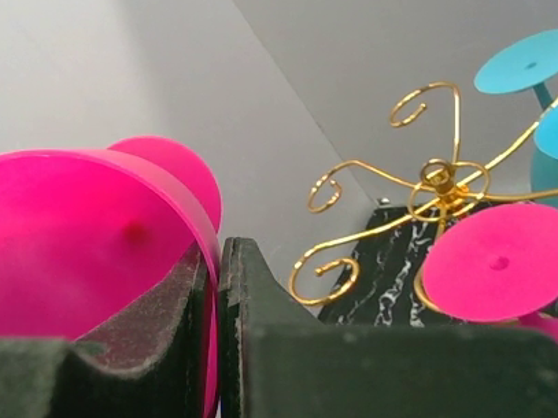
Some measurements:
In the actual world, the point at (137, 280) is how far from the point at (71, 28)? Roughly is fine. 54 centimetres
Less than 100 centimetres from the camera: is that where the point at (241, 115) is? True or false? True
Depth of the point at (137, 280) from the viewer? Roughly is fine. 20 centimetres
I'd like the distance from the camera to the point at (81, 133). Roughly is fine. 64 centimetres
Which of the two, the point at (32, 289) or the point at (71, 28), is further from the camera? The point at (71, 28)
